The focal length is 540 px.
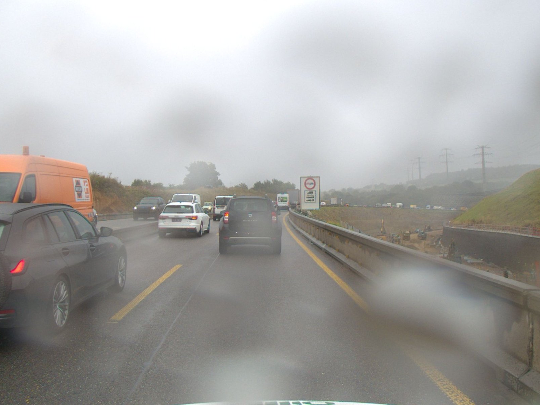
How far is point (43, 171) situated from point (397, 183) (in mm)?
23893

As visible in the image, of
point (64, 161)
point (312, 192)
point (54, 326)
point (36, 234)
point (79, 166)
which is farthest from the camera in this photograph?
point (312, 192)

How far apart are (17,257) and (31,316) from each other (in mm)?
561

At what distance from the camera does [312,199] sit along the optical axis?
34.5 metres

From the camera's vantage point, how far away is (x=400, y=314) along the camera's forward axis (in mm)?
7300

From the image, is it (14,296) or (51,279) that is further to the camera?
(51,279)

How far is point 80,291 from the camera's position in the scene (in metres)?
6.86

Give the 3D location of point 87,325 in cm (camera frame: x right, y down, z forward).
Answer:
(-217, 139, 645)

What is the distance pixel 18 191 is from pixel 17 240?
418 inches

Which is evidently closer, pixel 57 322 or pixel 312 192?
pixel 57 322

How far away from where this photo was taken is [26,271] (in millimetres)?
5398

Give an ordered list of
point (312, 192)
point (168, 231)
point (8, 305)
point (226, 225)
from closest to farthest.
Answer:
1. point (8, 305)
2. point (226, 225)
3. point (168, 231)
4. point (312, 192)

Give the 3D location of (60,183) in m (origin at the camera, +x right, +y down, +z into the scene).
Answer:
(-5.85, -0.50, 15.16)

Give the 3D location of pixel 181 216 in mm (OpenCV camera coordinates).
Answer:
(-3548, 549, 21785)

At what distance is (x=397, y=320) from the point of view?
23.1 ft

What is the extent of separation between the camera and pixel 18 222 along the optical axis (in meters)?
4.77

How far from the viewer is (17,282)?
501 centimetres

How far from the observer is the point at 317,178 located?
34.5 meters

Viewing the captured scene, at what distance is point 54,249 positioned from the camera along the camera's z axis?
5868mm

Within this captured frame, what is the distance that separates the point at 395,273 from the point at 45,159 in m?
10.4

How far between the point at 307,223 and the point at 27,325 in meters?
18.3

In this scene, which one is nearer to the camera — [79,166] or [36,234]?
[36,234]

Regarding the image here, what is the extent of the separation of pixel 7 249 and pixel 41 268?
1016 millimetres
